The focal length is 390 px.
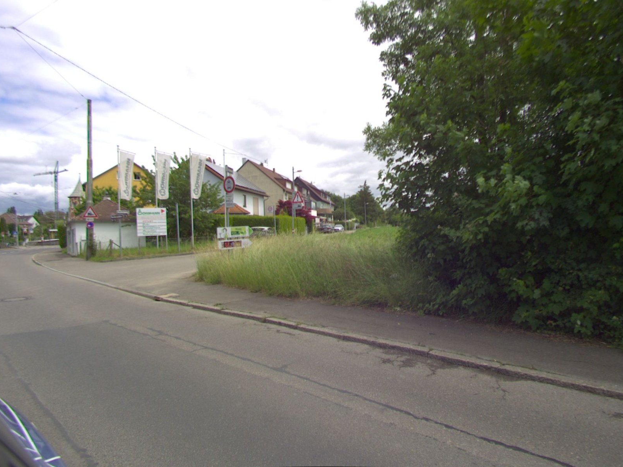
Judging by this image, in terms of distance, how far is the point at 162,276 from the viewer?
14.9 m

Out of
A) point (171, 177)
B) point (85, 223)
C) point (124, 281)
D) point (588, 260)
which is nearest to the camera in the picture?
point (588, 260)

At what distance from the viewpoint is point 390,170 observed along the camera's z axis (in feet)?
22.1

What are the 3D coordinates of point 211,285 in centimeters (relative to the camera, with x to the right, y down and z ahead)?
(-290, 147, 1149)

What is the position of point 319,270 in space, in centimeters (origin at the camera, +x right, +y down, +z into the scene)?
(19, 86, 935)

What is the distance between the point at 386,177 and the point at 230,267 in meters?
6.03

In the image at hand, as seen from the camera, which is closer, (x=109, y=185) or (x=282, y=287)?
(x=282, y=287)

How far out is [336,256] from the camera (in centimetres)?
930

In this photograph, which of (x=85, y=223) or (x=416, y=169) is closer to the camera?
(x=416, y=169)

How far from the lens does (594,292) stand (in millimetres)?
4898

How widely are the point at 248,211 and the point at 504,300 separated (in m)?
42.6

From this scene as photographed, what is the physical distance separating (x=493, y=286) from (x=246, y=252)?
7710mm

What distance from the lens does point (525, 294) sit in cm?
547

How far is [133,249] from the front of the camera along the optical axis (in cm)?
2834

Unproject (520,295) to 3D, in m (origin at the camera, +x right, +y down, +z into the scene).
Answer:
(3.41, 0.99, 6.20)

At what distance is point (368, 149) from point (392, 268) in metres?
2.86

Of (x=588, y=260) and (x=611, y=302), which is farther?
(x=588, y=260)

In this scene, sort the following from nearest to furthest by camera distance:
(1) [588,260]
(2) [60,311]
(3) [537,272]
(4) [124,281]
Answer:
(1) [588,260]
(3) [537,272]
(2) [60,311]
(4) [124,281]

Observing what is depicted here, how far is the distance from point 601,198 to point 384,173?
320 centimetres

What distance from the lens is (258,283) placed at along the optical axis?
9.88m

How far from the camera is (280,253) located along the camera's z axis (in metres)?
11.3

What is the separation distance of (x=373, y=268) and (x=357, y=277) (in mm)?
512

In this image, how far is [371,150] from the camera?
337 inches
